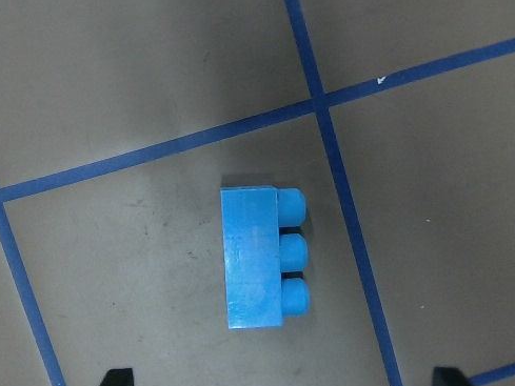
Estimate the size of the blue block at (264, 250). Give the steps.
True size ≈ 9.5 cm
Endpoints: (262, 186), (268, 326)
Size in pixels = √((268 - 262)² + (326 - 186)²) = 140 px
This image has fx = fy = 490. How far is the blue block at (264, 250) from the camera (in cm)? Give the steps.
Depth = focal length · true size / size in pixels = 490 · 9.5 / 140 = 33.2 cm
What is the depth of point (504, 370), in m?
0.379
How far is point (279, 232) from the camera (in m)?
0.355
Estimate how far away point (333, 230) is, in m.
0.361
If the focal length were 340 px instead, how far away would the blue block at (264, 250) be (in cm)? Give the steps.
Depth = focal length · true size / size in pixels = 340 · 9.5 / 140 = 23.1 cm
